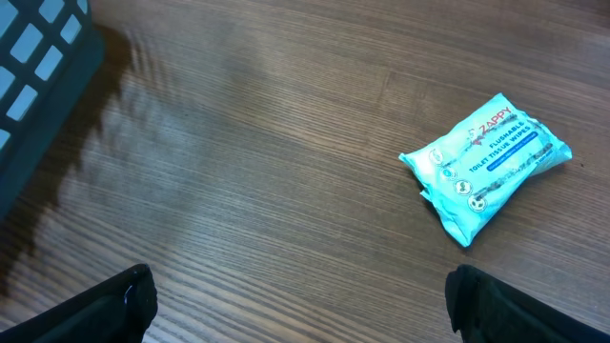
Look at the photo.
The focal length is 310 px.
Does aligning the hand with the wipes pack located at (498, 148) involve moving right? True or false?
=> True.
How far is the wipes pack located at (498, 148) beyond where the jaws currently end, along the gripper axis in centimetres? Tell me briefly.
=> 15.6 cm or so.
